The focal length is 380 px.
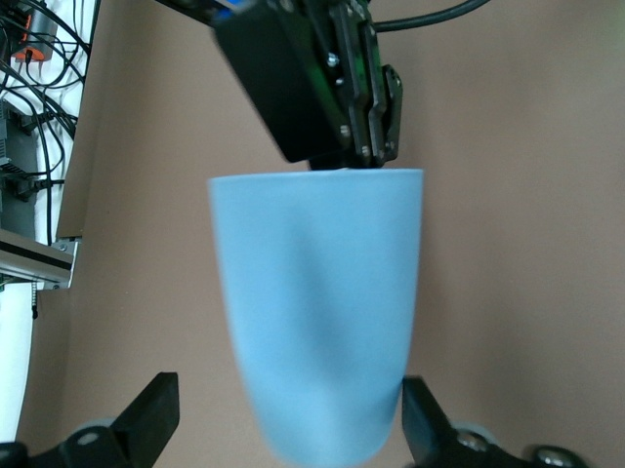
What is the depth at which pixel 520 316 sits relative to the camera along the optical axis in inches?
17.95

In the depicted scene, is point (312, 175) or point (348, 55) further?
point (348, 55)

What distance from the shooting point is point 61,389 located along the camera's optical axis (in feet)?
1.575

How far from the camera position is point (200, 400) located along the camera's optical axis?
461mm

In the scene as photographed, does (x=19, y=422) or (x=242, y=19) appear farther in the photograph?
(x=19, y=422)

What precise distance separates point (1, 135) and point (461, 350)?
2.457 ft

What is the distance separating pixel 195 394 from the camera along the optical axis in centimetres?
46.4

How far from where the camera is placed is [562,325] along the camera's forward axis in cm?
44.8

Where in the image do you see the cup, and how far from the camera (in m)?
(317, 311), 0.140 m

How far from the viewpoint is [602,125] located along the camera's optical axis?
1.651ft

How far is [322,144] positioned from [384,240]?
69 millimetres

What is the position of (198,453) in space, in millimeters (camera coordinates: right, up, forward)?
(-138, -255, 444)

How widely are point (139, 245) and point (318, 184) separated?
1.548 ft

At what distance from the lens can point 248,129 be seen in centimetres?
57.1

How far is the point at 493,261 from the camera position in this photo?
0.477m

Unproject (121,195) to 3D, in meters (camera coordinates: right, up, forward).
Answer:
(-0.287, 0.063, 0.558)

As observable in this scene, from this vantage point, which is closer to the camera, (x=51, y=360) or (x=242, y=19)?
(x=242, y=19)

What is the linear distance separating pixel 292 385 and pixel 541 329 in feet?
1.356
